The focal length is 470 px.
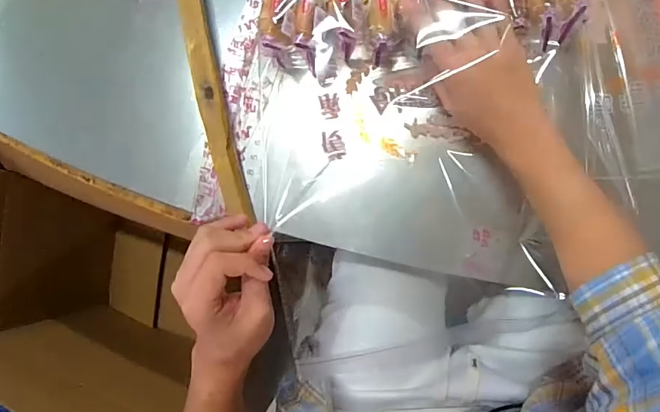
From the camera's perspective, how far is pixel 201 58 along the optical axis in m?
0.471

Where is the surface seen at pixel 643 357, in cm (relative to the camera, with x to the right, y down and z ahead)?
(20.4, 11.7, 25.6)

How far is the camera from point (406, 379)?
49.9 cm

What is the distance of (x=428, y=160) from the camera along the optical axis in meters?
0.464

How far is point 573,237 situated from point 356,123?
24.0 cm

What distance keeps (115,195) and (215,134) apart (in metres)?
0.167

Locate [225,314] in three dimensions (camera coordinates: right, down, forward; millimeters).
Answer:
(-79, 81, 334)

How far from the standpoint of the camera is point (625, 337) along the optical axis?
27.1 cm

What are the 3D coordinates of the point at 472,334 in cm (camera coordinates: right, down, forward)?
(17.3, 17.1, 56.4)

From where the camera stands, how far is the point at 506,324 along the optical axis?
536 millimetres

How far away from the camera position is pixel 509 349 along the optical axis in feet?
1.683

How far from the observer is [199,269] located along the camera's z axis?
0.326 meters

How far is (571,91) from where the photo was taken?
44.6cm

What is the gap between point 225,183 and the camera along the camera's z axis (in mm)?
474
